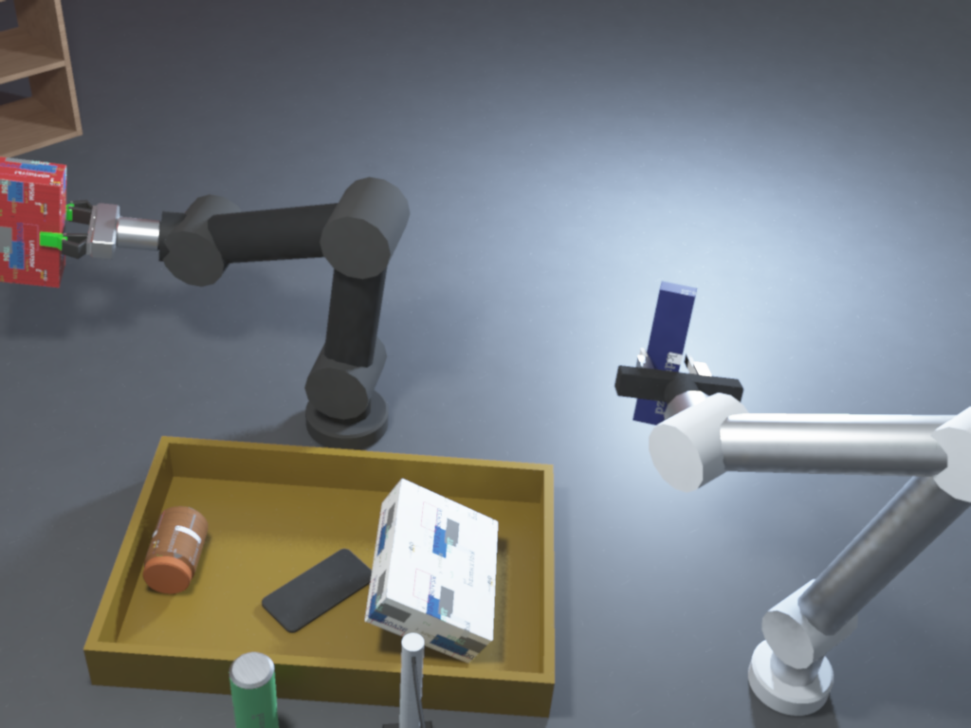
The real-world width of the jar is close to 0.07 m.
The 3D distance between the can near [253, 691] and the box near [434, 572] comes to 0.30 m.
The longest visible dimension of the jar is 0.12 m.
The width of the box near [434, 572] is 0.17 m.
